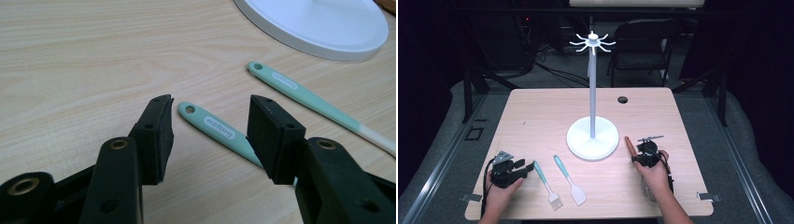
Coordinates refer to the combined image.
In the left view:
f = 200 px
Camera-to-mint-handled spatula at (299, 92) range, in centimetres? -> 17.1 centimeters
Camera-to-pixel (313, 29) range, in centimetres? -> 22.0 centimeters
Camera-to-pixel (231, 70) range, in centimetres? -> 18.1 centimeters
